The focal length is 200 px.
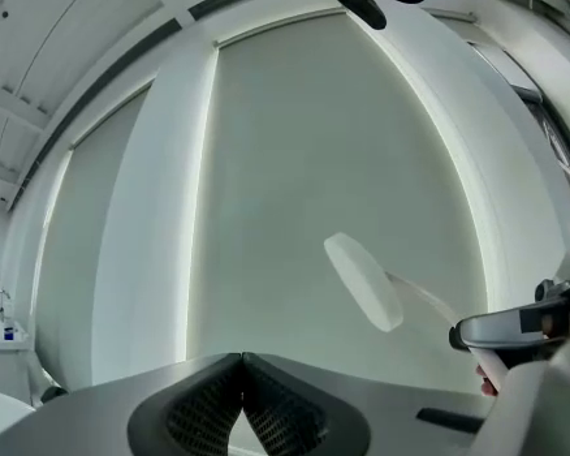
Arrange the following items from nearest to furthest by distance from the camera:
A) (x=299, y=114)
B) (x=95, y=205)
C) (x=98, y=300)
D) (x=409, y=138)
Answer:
(x=98, y=300)
(x=409, y=138)
(x=299, y=114)
(x=95, y=205)

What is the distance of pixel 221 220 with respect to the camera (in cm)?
59.1

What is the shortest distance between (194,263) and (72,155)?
2316mm

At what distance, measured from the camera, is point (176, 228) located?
1.853 feet

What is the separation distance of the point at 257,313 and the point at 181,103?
0.864 meters

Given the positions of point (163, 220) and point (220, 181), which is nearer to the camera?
point (163, 220)

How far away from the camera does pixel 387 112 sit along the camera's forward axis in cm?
61.4

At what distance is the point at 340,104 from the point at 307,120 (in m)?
0.134

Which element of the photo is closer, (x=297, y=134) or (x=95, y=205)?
(x=297, y=134)

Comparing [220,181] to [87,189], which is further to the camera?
[87,189]

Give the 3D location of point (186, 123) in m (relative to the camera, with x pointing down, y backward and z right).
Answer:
(-0.439, -0.697, -0.373)

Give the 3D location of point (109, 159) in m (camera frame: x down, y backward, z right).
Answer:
(-0.522, -1.000, -1.149)

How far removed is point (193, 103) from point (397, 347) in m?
1.112

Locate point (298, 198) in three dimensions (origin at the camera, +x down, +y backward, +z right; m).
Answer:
(-0.083, -0.566, 0.039)

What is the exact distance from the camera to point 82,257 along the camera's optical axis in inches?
30.87

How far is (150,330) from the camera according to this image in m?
0.394

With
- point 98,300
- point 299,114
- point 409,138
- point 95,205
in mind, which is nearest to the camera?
point 98,300

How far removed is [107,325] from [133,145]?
0.642 meters

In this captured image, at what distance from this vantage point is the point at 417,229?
1.555ft

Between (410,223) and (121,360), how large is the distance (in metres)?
0.815

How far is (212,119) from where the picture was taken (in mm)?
787

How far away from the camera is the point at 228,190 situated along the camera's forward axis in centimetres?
62.6

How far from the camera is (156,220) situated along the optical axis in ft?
1.664
